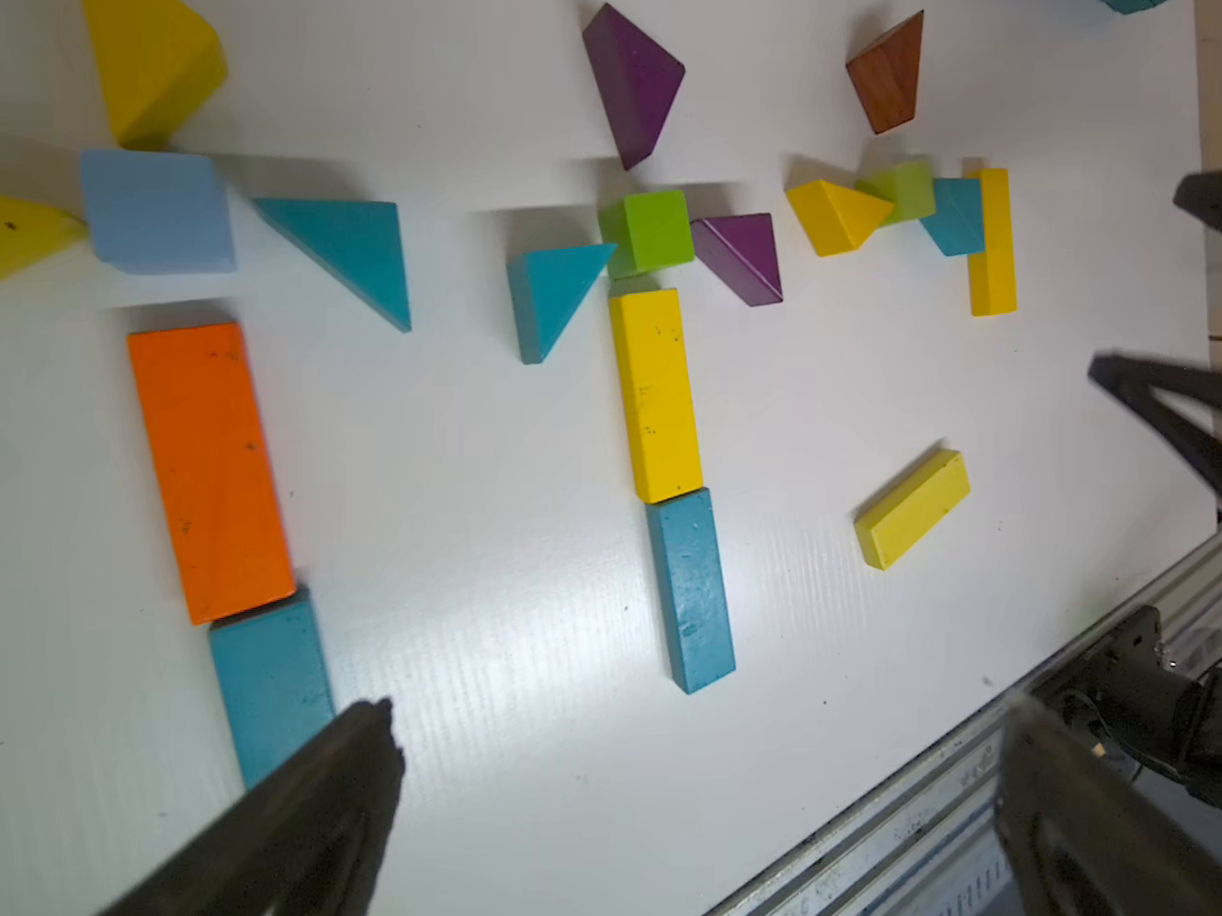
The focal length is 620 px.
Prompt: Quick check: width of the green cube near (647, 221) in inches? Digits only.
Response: 1.5

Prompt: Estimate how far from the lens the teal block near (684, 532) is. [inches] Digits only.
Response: 11.4

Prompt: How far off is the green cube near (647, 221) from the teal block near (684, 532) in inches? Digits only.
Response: 5.3

